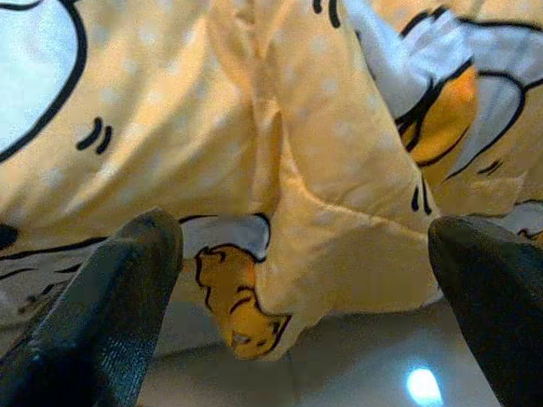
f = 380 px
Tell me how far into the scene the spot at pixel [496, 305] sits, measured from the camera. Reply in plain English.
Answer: I'd say 75 mm.
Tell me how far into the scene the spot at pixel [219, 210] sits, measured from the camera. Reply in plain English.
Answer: I'd say 328 mm.
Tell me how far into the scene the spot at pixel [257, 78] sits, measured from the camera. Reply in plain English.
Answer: I'd say 265 mm.
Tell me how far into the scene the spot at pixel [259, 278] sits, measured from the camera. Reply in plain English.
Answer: I'd say 363 mm.
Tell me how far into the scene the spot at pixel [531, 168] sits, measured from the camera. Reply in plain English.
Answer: I'd say 383 mm.
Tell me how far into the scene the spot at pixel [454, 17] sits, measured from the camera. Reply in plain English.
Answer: I'd say 280 mm.
